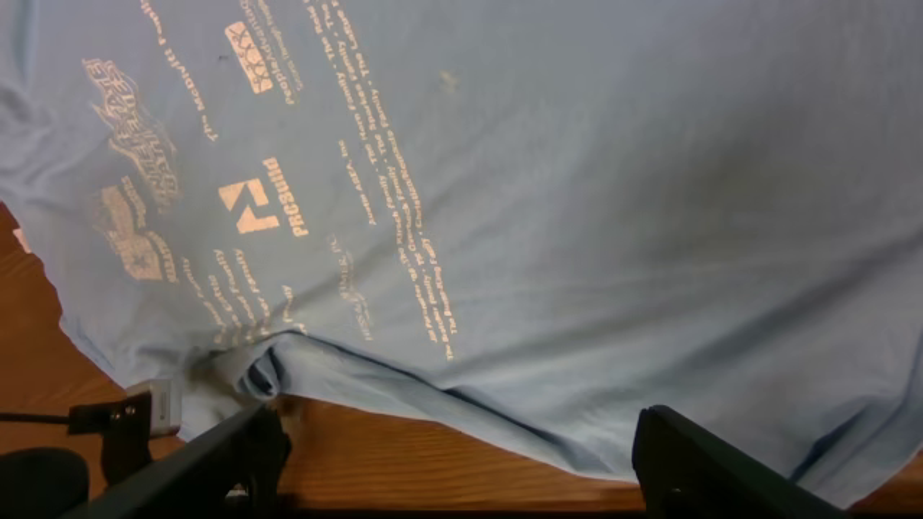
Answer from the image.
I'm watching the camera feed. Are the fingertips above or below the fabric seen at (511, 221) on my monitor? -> Below
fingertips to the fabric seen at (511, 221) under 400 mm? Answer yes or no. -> Yes
